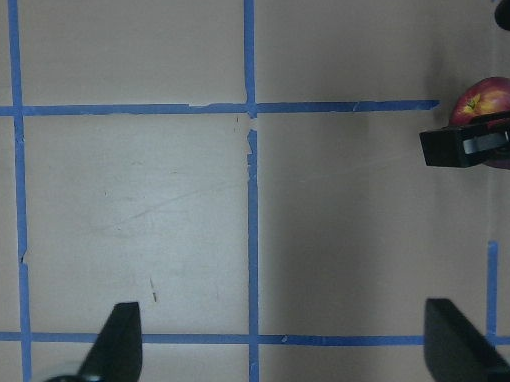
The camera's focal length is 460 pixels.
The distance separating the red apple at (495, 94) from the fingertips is 33.0 cm.
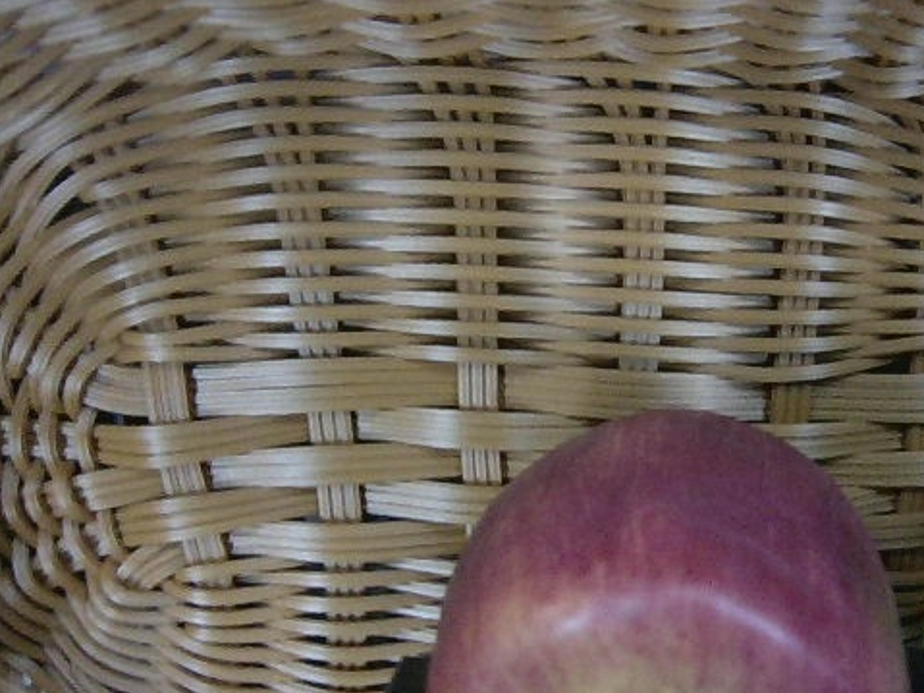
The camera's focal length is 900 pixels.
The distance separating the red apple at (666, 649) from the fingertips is 4.6 cm.
